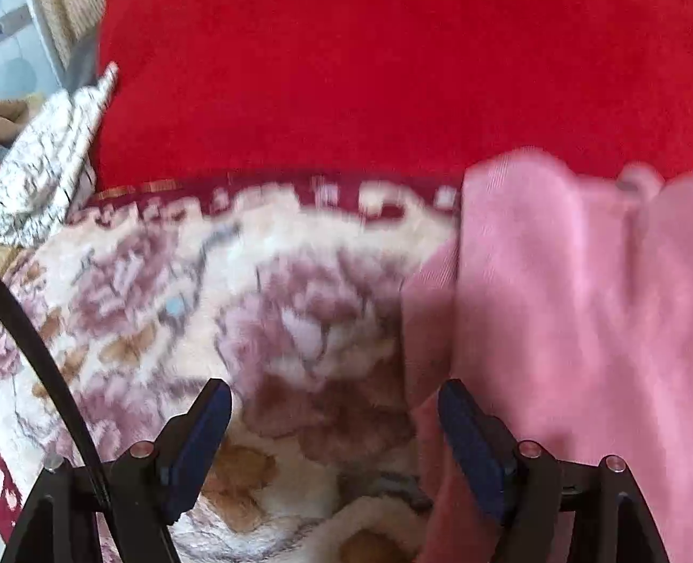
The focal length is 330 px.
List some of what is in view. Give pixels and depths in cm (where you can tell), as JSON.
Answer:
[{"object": "pink corduroy garment", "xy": [600, 313]}, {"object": "floral blanket", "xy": [182, 303], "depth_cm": 19.3}]

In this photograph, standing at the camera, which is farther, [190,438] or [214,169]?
[214,169]

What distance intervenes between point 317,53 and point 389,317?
300 mm

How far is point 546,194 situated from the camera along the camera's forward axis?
15.5cm

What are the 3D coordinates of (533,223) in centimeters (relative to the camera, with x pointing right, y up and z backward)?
(9.9, 3.2, -15.2)

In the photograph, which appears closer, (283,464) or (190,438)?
(190,438)

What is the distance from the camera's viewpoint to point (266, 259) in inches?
8.31

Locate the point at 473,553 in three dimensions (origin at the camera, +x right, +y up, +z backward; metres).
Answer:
(0.039, -0.078, -0.066)

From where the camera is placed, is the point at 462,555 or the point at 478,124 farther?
the point at 478,124

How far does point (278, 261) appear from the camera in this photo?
0.686 feet

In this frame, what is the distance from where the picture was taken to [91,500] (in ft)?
0.159

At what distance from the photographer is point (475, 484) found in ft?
0.236

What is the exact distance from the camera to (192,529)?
10.9 cm

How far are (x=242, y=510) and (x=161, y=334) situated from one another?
11.6 cm

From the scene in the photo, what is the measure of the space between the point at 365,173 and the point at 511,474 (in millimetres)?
260

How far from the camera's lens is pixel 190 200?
1.024 feet

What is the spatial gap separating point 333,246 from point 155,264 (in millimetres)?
157

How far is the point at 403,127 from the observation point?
300 mm
